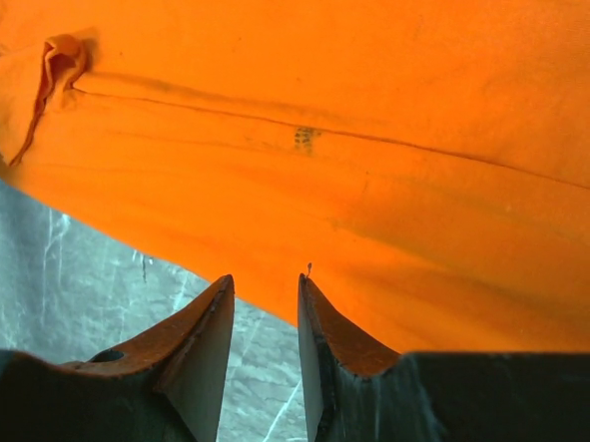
how far left or right do the fingers have to go to be in line with the orange cloth located at (393, 145)
[mm] Probably 52 mm right.
What is the forward (approach-axis) distance from the jaw tips to the orange cloth located at (393, 145)? [mm] Estimated 51 mm.
